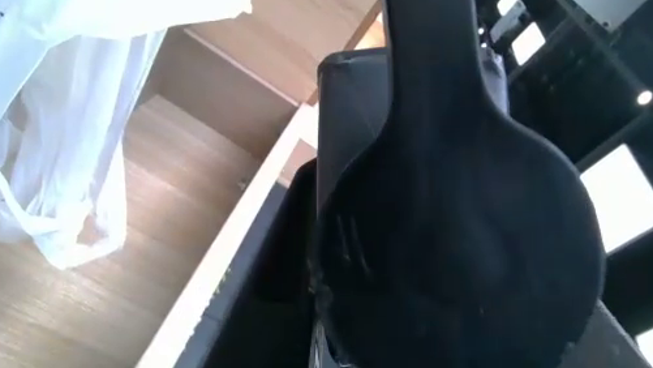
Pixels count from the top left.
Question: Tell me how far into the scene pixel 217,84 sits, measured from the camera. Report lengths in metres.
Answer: 0.772 metres

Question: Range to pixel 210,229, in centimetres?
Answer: 66.6 centimetres

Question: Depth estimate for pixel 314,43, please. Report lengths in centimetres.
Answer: 72.2 centimetres

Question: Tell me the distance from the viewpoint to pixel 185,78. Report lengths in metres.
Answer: 0.779 metres

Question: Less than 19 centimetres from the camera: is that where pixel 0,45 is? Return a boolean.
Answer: false

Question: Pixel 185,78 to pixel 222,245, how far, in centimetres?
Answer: 44.2 centimetres

